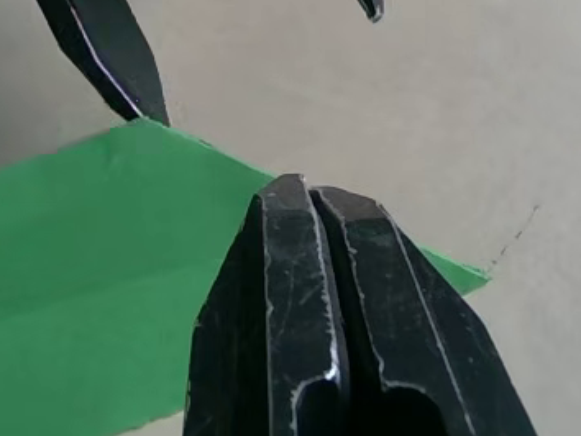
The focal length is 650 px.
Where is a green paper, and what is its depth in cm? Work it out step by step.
Location: (46, 282)
Opposite edges: (47, 155), (143, 424)
Apparent span = sqrt((143 - 47)**2 + (424 - 155)**2) = 286 px
Real span ~ 6.9 cm
Distance = focal length * real span / apparent span = 650 * 6.9 / 286 = 15.7 cm
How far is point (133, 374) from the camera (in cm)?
15.6
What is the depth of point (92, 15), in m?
0.17
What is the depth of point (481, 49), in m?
0.23
